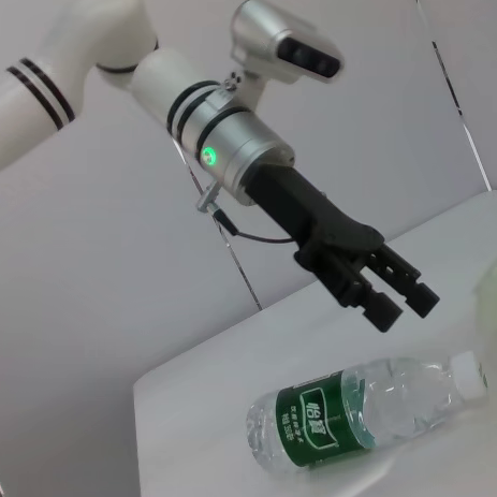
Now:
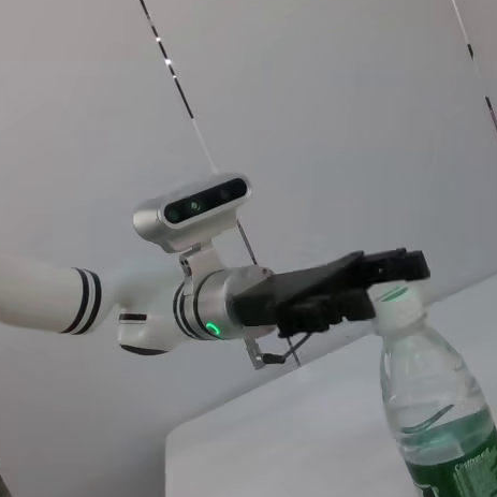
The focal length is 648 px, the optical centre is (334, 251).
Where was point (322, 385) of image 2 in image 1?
[284, 324]
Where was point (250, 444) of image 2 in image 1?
[217, 382]
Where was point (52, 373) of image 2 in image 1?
[11, 328]
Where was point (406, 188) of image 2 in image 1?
[356, 130]
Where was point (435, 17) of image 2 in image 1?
out of view
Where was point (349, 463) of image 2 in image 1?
hidden
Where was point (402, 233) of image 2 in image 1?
[354, 175]
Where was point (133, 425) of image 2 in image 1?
[99, 375]
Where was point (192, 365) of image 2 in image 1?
[154, 314]
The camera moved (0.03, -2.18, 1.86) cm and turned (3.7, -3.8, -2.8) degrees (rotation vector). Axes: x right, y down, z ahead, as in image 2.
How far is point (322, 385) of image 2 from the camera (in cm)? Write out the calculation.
Match in image 1: (284, 324)
Lens distortion: small
Corrected for the turn = (284, 324) rotated by (-3.7, 3.8, 2.8) degrees = (322, 365)
Parallax in y = 365 - 385 = -20 px
Pixels from centre = 365 - 251 = 114 px
Depth = (focal length · move down - pixels from centre · move ahead) / parallax = (648 · (-2.18) - 114 · 1.86) / (-20) = (-1412.64 - 212.04) / (-20) = -1624.68 / (-20) = 81.2 cm
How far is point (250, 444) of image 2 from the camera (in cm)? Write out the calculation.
Match in image 1: (217, 382)
Lens distortion: small
Corrected for the turn = (217, 382) rotated by (-3.7, 3.8, 2.8) degrees = (252, 420)
Parallax in y = 420 - 444 = -24 px
Pixels from centre = 420 - 251 = 169 px
Depth = (focal length · move down - pixels from centre · move ahead) / parallax = (648 · (-2.18) - 169 · 1.86) / (-24) = (-1412.64 - 314.34) / (-24) = -1726.98 / (-24) = 72.0 cm
